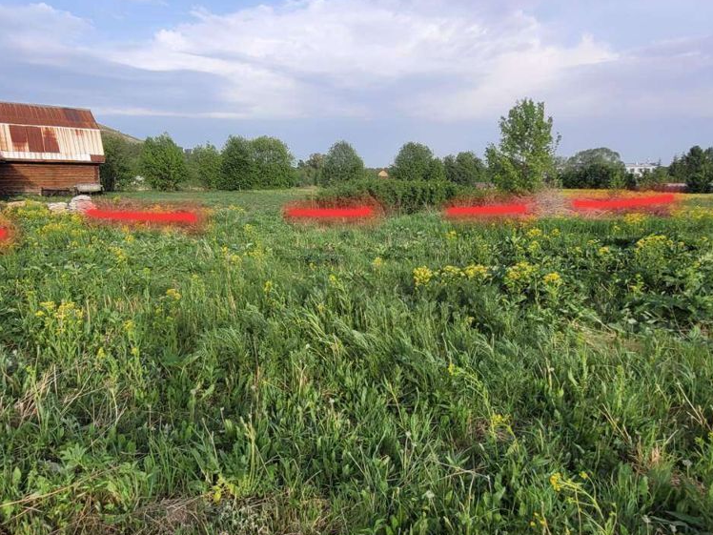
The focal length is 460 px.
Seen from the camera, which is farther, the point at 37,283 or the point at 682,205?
the point at 682,205

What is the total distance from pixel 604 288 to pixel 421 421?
3167 millimetres

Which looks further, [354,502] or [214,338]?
[214,338]

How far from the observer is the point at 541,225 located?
969 cm

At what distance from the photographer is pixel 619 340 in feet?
12.9

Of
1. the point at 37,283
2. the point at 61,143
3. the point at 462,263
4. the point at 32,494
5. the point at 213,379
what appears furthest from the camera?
the point at 61,143

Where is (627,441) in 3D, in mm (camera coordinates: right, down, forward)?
(1328, 873, 2681)

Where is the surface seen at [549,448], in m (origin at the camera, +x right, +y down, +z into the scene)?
(0.91, 0.88, 2.52)

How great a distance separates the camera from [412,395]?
3061 millimetres

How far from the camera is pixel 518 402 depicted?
3.00m

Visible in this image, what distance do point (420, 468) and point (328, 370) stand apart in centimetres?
105

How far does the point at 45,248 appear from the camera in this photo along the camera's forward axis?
6.52 metres

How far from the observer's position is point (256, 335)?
3701mm

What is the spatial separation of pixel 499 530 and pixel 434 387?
3.38 feet

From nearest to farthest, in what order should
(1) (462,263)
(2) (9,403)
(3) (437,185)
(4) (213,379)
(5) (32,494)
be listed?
(5) (32,494), (2) (9,403), (4) (213,379), (1) (462,263), (3) (437,185)

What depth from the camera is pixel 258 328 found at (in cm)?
386

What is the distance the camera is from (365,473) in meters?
2.25

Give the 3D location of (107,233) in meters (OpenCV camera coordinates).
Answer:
(-4.98, -0.68, 8.49)

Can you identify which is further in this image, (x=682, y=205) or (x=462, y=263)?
(x=682, y=205)

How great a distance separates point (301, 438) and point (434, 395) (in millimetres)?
901

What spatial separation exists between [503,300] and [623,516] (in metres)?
2.29

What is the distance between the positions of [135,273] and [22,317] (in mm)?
1714

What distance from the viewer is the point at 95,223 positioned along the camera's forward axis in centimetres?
1058
